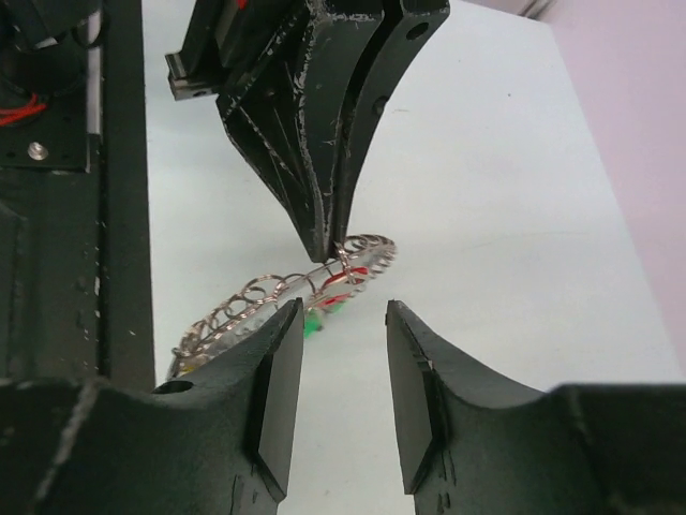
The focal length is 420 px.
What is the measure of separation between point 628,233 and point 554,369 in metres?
0.300

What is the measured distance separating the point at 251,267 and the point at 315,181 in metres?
0.258

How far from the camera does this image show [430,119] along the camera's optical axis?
0.583 meters

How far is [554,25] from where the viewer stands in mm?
773

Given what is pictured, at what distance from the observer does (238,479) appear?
0.068 metres

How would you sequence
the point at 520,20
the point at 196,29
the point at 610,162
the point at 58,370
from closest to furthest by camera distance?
the point at 196,29 → the point at 58,370 → the point at 610,162 → the point at 520,20

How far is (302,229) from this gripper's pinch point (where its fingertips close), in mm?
69

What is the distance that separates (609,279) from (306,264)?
1.543 ft

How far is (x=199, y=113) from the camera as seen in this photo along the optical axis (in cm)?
45.0

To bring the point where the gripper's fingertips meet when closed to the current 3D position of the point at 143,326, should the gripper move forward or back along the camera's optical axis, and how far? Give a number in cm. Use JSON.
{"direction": "forward", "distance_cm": 21.3}

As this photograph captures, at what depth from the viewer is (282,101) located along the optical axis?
171mm

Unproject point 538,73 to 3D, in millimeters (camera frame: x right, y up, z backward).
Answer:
(330, 322, -719)

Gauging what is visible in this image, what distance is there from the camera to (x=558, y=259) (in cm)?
59.3

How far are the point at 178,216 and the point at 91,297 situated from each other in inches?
4.17

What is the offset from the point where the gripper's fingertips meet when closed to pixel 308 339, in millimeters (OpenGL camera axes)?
(-38, -62, -264)

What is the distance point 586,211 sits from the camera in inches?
25.53

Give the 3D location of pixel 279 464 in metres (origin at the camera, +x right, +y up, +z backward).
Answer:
(-0.017, -0.049, -0.101)

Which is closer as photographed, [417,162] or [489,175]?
[417,162]

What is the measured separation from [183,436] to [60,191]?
15.86 inches

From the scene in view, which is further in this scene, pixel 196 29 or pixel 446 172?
pixel 446 172

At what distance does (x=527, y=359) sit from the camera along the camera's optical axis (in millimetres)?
516

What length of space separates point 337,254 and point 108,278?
0.254 meters

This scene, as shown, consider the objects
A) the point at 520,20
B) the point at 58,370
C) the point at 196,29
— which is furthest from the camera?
the point at 520,20

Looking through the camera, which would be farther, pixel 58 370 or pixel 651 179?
pixel 651 179

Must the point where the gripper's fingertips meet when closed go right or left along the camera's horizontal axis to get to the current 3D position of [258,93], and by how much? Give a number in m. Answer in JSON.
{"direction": "left", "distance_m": 0.036}

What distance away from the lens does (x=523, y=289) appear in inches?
21.62

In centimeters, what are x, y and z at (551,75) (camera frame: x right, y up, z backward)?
(35.9, 32.4, -73.1)
